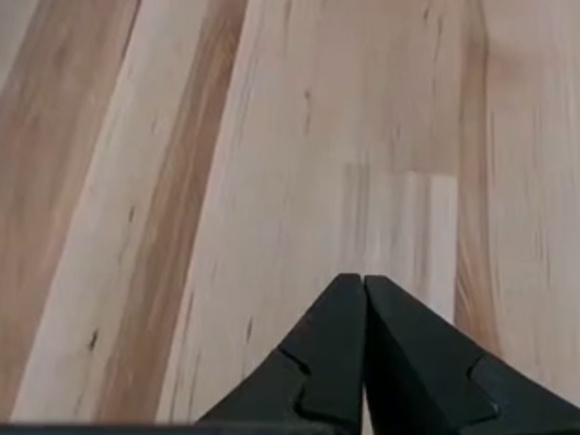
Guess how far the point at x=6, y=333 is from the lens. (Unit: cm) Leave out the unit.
20.1
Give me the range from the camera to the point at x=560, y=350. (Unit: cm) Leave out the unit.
18.9
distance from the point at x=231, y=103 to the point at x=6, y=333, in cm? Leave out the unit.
11.3
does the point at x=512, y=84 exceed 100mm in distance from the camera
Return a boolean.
True
